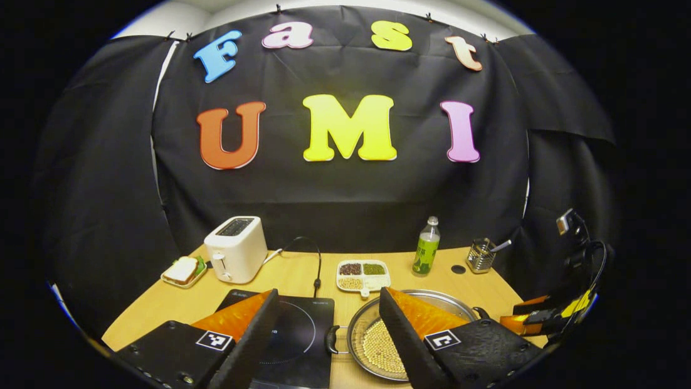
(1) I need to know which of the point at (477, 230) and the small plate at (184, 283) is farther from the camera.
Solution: The point at (477, 230).
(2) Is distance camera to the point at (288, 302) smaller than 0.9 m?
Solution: Yep.
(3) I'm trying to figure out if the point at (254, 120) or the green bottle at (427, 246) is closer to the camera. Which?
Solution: The green bottle at (427, 246).
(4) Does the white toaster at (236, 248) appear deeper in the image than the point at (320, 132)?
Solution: Nope.
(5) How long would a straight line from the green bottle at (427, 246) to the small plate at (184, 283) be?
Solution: Around 70.5 cm.
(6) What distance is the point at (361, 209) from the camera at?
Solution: Around 71.8 cm.
